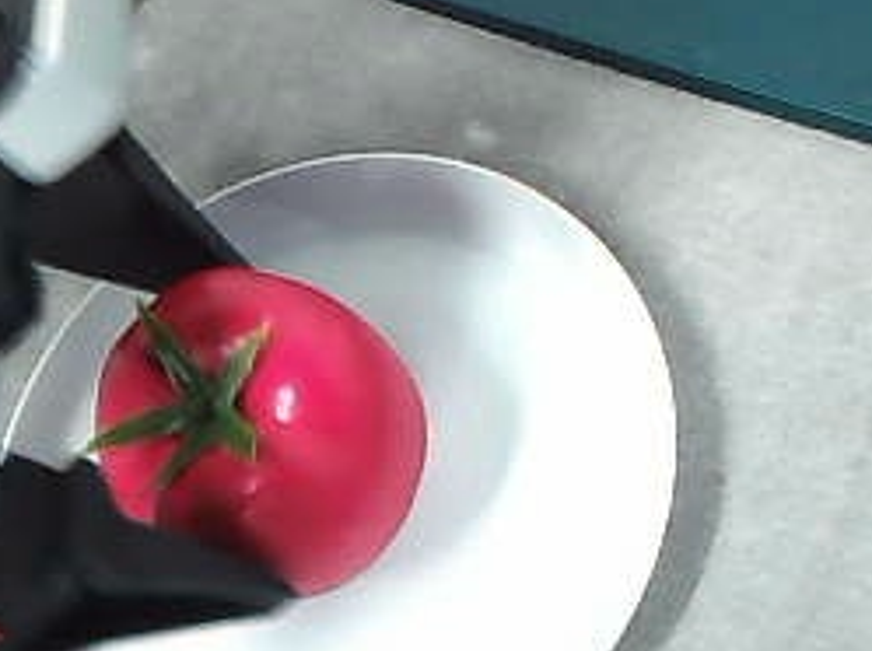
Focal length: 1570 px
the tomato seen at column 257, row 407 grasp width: 7.7 cm
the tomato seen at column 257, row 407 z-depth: 35.1 cm
